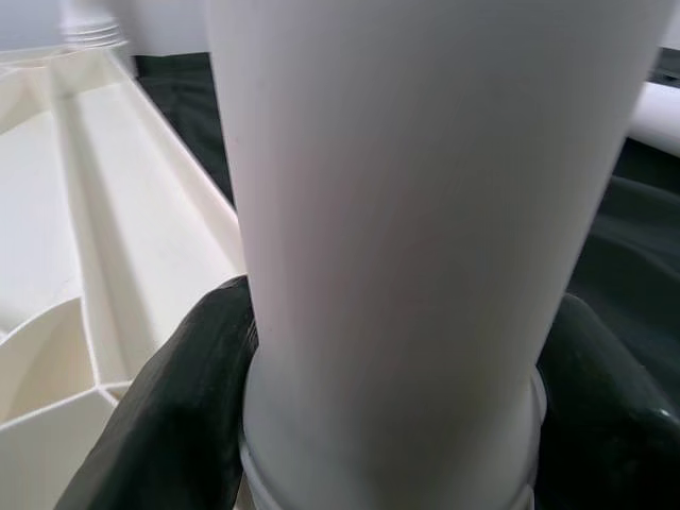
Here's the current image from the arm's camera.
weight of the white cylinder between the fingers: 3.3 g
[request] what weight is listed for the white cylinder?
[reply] 3.3 g
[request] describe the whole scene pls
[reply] A large white cup-like cylinder fills the middle of the view, with a black gripper finger on each side near the bottom. To the left is an off-white tray with dividers, and a white ribbed object is partly visible past its far end. Dark fabric covers the surface behind, and part of another white object shows at the right edge.
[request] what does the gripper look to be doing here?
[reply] Gripping a white cup-like object
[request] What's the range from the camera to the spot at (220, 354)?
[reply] I'd estimate 62 mm.
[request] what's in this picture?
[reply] A close-up of a white tapered cylinder, like a cup or tube, between two black gripper fingers, with a white compartment tray on the left.
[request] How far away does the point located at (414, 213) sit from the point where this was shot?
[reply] 50 mm or so.
